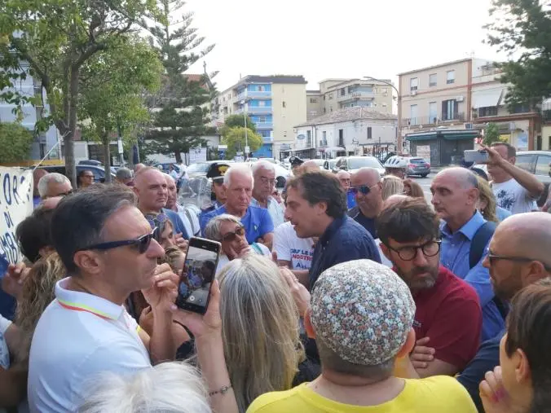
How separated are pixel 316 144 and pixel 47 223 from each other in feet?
226

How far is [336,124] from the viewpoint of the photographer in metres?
67.0

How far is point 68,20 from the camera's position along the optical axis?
6.70 metres

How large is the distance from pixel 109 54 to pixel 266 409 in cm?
1138

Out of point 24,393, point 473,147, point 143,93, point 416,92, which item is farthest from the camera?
point 416,92

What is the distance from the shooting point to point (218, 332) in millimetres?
1791

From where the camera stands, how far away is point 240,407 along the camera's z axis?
1.85 meters

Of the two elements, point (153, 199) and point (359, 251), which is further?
point (153, 199)

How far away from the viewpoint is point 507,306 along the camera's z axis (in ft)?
8.24

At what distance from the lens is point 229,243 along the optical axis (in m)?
3.53

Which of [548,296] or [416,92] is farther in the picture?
[416,92]

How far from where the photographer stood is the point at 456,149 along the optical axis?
38.5 m

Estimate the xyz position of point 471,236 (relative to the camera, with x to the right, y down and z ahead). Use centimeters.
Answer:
(137, 21, 326)

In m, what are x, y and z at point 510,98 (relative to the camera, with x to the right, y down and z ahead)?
(12.85, -5.92, 25.50)

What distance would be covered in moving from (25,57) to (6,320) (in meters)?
6.75

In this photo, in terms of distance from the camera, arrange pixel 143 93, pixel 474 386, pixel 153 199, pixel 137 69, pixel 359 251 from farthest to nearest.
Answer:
pixel 143 93, pixel 137 69, pixel 153 199, pixel 359 251, pixel 474 386

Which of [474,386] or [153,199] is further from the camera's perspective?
[153,199]

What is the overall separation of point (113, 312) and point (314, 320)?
35.3 inches

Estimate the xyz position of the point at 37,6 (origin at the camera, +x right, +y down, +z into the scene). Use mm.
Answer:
(-2893, -2424, 5664)

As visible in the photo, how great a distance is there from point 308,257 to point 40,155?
27.0m

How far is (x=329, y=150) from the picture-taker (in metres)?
54.7

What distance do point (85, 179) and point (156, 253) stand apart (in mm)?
7227

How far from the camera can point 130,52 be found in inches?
432
